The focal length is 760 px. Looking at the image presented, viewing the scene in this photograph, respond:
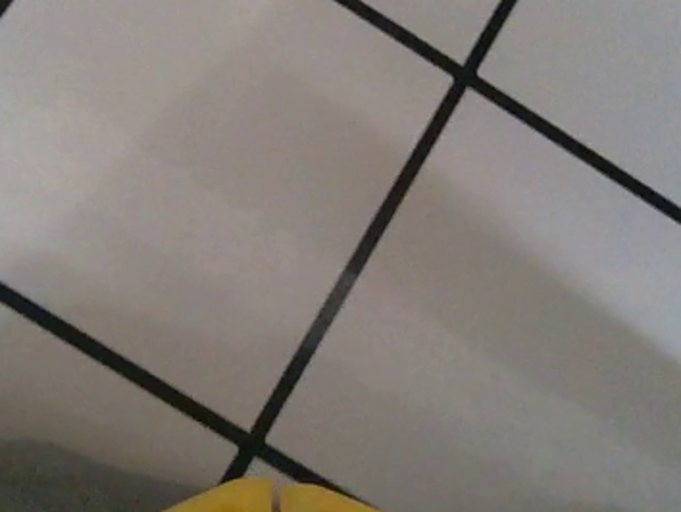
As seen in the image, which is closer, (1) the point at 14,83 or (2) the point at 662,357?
(1) the point at 14,83

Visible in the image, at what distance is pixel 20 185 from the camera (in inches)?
6.33

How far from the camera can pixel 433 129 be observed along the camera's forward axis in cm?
18.3

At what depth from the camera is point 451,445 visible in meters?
0.177

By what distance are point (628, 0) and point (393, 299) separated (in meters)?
0.098

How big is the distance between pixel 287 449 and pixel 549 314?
69mm

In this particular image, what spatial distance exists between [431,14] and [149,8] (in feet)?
0.222

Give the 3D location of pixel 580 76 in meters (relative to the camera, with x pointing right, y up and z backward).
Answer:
(0.058, 0.044, -0.193)

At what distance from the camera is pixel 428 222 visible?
0.181 m

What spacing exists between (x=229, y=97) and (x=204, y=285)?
0.044 meters

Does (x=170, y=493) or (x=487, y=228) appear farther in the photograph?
(x=487, y=228)

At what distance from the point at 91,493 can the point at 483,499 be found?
3.45 inches

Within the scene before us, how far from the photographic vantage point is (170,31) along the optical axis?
0.562ft

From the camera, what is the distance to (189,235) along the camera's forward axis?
16.8cm

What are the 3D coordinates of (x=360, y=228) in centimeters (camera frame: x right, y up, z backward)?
(0.4, 0.6, -17.7)

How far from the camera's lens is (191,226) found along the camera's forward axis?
16.9 centimetres

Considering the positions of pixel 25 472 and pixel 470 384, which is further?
pixel 470 384

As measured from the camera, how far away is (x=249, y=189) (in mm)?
172

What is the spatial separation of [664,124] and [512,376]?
0.074 m

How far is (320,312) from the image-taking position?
0.173 meters

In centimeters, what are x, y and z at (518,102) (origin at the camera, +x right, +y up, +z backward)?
(4.3, 3.7, -18.9)
